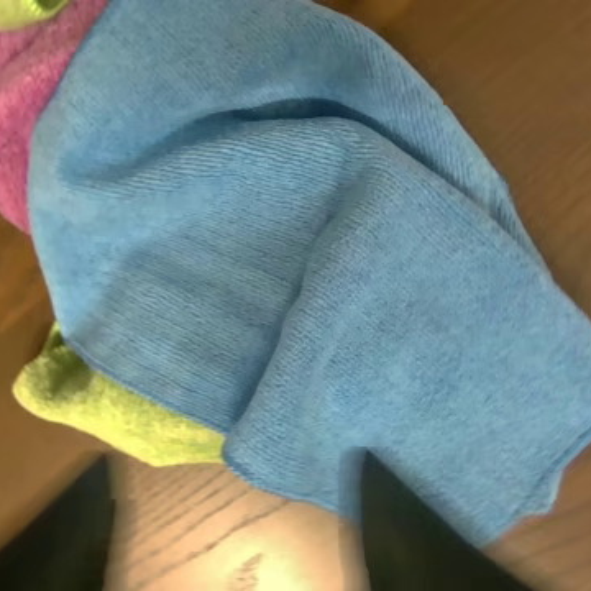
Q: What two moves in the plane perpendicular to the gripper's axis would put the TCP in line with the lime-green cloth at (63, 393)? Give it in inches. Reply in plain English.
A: The in-plane displacement from the gripper axis to the lime-green cloth at (63, 393) amounts to 3.2 in left and 3.2 in down.
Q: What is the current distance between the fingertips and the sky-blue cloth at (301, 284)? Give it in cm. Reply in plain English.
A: Distance from the claw tips to the sky-blue cloth at (301, 284) is estimated at 13.6 cm.
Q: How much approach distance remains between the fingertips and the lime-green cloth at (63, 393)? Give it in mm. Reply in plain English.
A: In the pointing direction, the distance still to close between the jaws and the lime-green cloth at (63, 393) is 143 mm.
